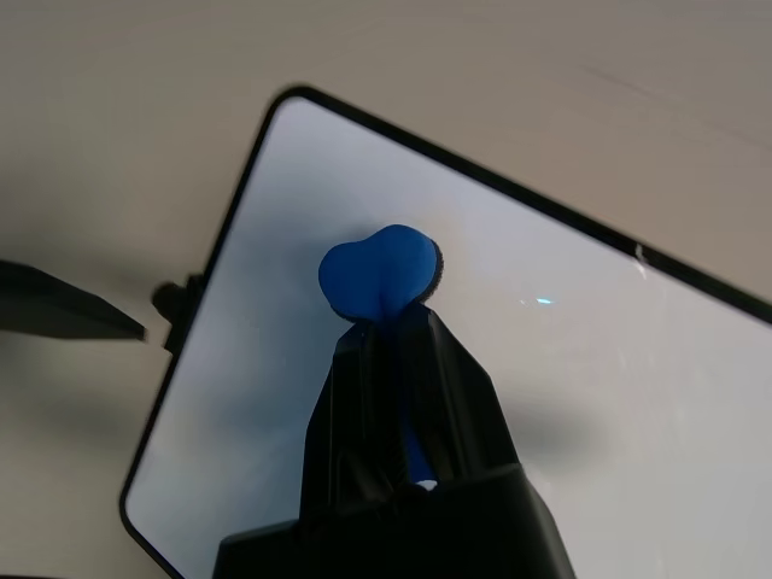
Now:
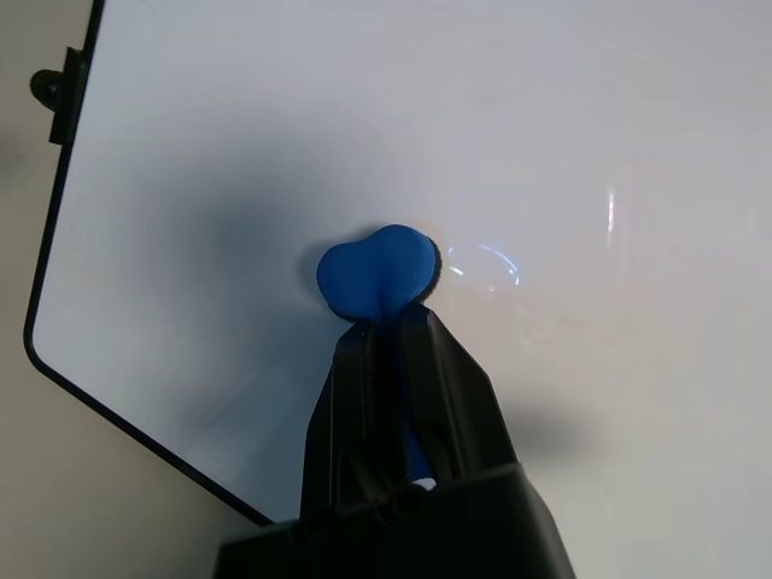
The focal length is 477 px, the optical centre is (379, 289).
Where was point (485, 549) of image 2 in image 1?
on the gripper
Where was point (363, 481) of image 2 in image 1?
on the gripper
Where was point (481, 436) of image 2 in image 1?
on the gripper
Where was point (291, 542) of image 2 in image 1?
on the gripper
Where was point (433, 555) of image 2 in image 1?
on the gripper
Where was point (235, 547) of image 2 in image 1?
on the gripper
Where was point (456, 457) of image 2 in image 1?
on the gripper
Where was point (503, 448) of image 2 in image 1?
on the gripper
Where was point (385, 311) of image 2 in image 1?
on the gripper
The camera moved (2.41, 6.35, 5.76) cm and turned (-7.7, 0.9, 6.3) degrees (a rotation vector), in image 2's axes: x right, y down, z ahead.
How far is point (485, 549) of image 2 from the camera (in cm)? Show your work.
Match in image 1: it moves with the camera, so can't triangulate
Estimated depth ≈ 5.9 cm
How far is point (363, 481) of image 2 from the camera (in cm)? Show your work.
Match in image 1: it moves with the camera, so can't triangulate
Estimated depth ≈ 8.0 cm
